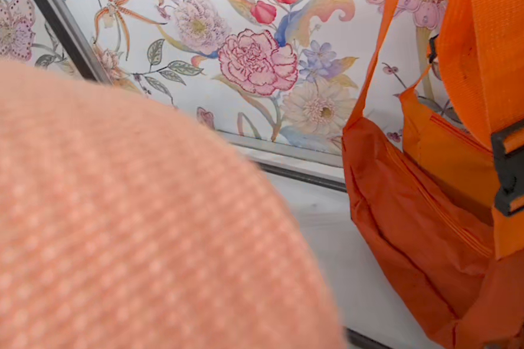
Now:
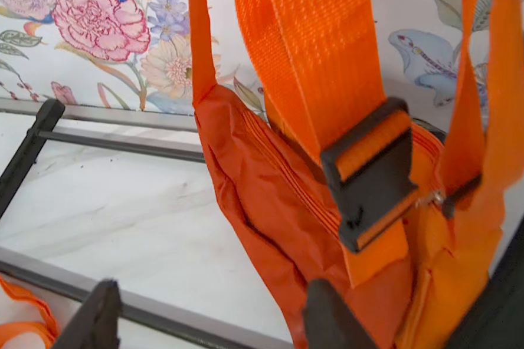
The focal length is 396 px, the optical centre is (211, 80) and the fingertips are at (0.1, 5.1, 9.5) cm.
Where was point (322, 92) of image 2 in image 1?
[496, 97]
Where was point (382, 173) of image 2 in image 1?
out of view
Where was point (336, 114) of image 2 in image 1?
[504, 112]
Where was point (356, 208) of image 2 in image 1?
[512, 178]
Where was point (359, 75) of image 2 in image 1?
[521, 90]
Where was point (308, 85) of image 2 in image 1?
[489, 90]
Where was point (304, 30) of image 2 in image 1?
[491, 56]
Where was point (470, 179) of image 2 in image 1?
out of view
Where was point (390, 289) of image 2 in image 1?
out of view
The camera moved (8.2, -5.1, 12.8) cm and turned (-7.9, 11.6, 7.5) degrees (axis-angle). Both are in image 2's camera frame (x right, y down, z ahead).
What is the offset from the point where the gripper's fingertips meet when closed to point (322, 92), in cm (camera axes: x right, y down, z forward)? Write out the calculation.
Same point in image 1: (496, 97)
Lens distortion: small
Without the rotation = (496, 97) rotated by (7.9, -11.6, -7.5) degrees = (387, 15)
Shift in y = 15 - 92 = -77 px
Pixels from centre = 15 - 80 = -65 px
Depth = (focal length * move down - pixels from centre * move ahead) / shift = (396 * (-5.1) - (-65) * 12.8) / (-77) = (-2019.6 - (-832)) / (-77) = -1187.6 / (-77) = 15.4 cm
Right of the camera = (x - centre x) * depth / focal length = (322 - 211) * 15.4 / 396 = 4.3 cm
Down from the camera = (y - centre y) * depth / focal length = (92 - 80) * 15.4 / 396 = 0.5 cm
From the fingertips = (right, down, depth) - fingertips = (4.3, 0.5, 15.4) - (0.1, 5.1, 9.5) = (4.2, -4.6, 5.9) cm
Between the fingers? no
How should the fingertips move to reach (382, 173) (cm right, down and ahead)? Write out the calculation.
Same point in image 1: out of view, so can't triangulate
Depth: about 16.4 cm
Right of the camera: about 7.1 cm
Down from the camera: about 3.6 cm
From the fingertips = (right, down, depth) - fingertips = (7.1, 3.6, 16.4) - (0.1, 5.1, 9.5) = (7.0, -1.5, 6.9) cm
Between the fingers? no
